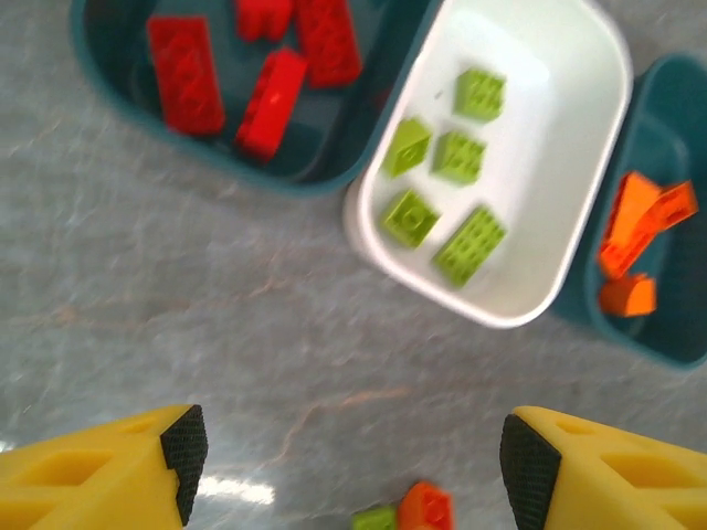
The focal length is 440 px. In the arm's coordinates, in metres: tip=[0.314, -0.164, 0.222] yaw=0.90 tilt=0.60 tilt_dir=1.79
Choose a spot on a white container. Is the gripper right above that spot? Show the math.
White container: at (558, 52)
Going straight down, the gripper lands at: (231, 319)
Gap right in the picture ≈ 0.263 m
Gap up in the picture ≈ 0.210 m
Picture right, in the arm's axes = (cos(yaw), sin(yaw)) = (cos(0.90), sin(0.90)) = (0.622, 0.783)
Picture up, in the arm's axes = (-sin(yaw), cos(yaw)) = (-0.783, 0.622)
Move = gap right × picture right + gap up × picture up = 0.263 × (0.622, 0.783) + 0.210 × (-0.783, 0.622) = (-0.001, 0.337) m
Target = tip + move = (0.314, -0.164) + (-0.001, 0.337) = (0.313, 0.173) m
Distance to move = √((-0.001)² + 0.337²) = 0.337 m
Lined up (within 0.02 m)? 0.337 ≥ 0.02, so no
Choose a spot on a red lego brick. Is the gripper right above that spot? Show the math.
Red lego brick: at (180, 43)
Going straight down, the gripper lands at: (231, 319)
Gap right in the picture ≈ -0.031 m
Gap up in the picture ≈ 0.167 m
Picture right, in the arm's axes = (cos(yaw), sin(yaw)) = (cos(0.90), sin(0.90)) = (0.622, 0.783)
Picture up, in the arm's axes = (-sin(yaw), cos(yaw)) = (-0.783, 0.622)
Move = gap right × picture right + gap up × picture up = -0.031 × (0.622, 0.783) + 0.167 × (-0.783, 0.622) = (-0.150, 0.080) m
Target = tip + move = (0.314, -0.164) + (-0.150, 0.080) = (0.164, -0.084) m
Distance to move = √((-0.150)² + 0.080²) = 0.170 m
Lined up (within 0.02 m)? 0.170 ≥ 0.02, so no
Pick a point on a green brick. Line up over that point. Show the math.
Green brick: at (470, 247)
Going straight down, the gripper lands at: (231, 319)
Gap right in the picture ≈ 0.177 m
Gap up in the picture ≈ 0.047 m
Picture right, in the arm's axes = (cos(yaw), sin(yaw)) = (cos(0.90), sin(0.90)) = (0.622, 0.783)
Picture up, in the arm's axes = (-sin(yaw), cos(yaw)) = (-0.783, 0.622)
Move = gap right × picture right + gap up × picture up = 0.177 × (0.622, 0.783) + 0.047 × (-0.783, 0.622) = (0.073, 0.168) m
Target = tip + move = (0.314, -0.164) + (0.073, 0.168) = (0.387, 0.004) m
Distance to move = √(0.073² + 0.168²) = 0.183 m
Lined up already (within 0.02 m)? 0.183 ≥ 0.02, so no
